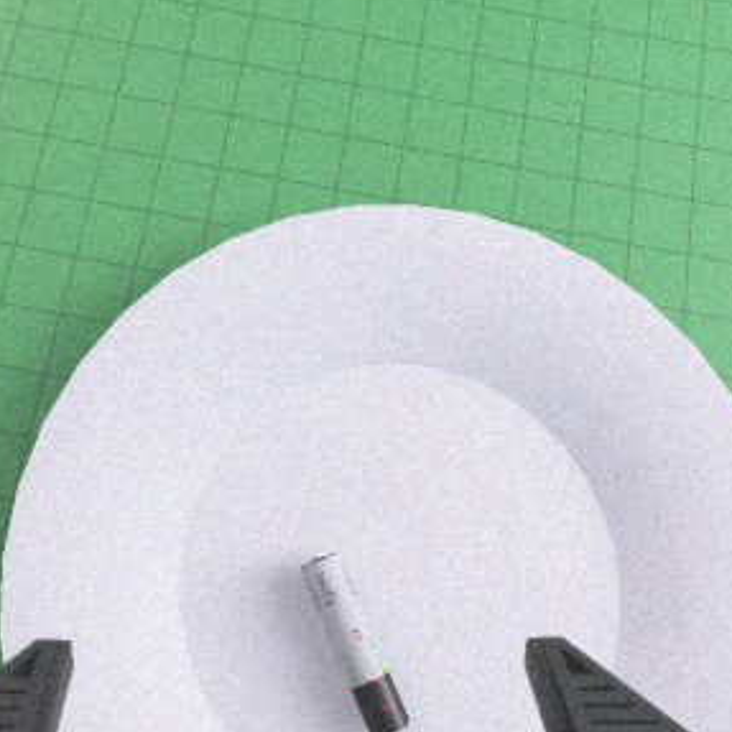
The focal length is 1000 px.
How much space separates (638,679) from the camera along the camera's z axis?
0.266m

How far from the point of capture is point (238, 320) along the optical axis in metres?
0.268

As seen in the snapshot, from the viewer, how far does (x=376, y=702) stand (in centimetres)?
24.9

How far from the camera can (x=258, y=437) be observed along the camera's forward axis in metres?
0.270

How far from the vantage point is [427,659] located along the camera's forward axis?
0.263m

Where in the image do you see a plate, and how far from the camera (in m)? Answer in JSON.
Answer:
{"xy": [439, 501], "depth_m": 0.272}

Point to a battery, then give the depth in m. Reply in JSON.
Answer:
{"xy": [355, 646], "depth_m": 0.251}

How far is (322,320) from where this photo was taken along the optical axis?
273mm

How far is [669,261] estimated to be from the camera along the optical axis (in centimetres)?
29.9

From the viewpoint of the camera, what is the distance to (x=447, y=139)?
299 millimetres
